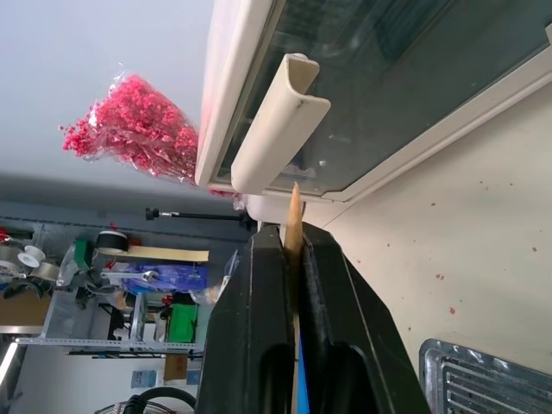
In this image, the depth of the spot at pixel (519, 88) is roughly 207 mm.
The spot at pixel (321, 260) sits 72 mm from the camera.
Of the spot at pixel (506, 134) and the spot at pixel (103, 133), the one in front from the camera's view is the spot at pixel (506, 134).
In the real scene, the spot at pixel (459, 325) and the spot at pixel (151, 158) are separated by 383 mm, point to point.
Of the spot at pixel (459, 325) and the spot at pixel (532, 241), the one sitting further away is the spot at pixel (459, 325).
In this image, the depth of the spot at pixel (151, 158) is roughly 441 mm.
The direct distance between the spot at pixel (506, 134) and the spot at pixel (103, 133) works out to 391 mm.
